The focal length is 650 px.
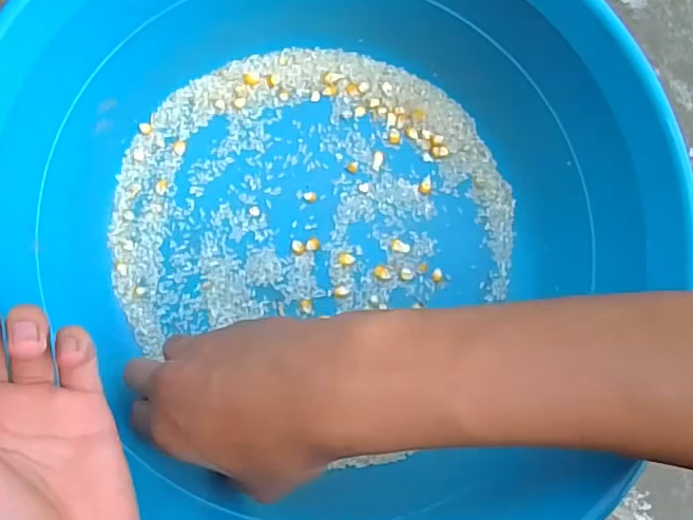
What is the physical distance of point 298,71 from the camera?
42.7 centimetres

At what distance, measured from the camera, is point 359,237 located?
0.420 metres

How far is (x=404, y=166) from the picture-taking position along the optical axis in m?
0.427

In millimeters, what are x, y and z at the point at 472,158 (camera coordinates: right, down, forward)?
(87, -70, 431)

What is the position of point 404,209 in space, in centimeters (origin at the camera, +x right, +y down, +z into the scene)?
(3.9, -3.3, 42.4)

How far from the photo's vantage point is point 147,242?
1.349 ft

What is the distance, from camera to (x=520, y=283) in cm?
42.6

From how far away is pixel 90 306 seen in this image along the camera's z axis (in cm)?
37.4

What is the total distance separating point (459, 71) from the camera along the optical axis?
1.334 ft

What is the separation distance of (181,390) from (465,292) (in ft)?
0.681

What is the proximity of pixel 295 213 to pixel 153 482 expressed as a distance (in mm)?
191

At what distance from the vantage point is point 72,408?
0.256m

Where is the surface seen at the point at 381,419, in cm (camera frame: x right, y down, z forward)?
(1.4, 6.0, 24.6)

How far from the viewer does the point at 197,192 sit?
0.416 meters
